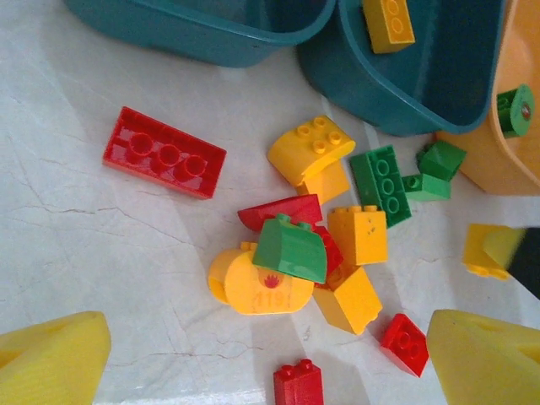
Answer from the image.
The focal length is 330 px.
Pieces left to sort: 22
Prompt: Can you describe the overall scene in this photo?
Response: Colourful toy building bricks in red, yellow and green are scattered and piled on a pale surface with thin vein-like lines. Teal and orange containers stand along the top and right, with a few pieces inside them. Yellow gripper fingers show at the lower corners.

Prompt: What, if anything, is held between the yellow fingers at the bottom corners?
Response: Nothing

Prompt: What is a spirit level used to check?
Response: A spirit level is used to check whether a surface is perfectly horizontal or vertical.

Prompt: Depth estimate for pixel 436,327, please. (in cm) Round it. Leave out the unit.
Response: 9

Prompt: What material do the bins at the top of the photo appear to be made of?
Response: They appear to be made of smooth, hard plastic.

Prompt: For this image, determine the depth of the long flat red plastic brick at 164,152. (in cm) Round it. Leave out the unit.
Response: 19

Prompt: Is the pale marbled desk at 76,245 less than 10 cm out from the lens? True or false?
Response: false

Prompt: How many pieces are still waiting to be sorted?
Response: There are 22 pieces left to sort.

Prompt: Out of pixel 197,166 and pixel 265,353, which is closer in?
Response: pixel 197,166

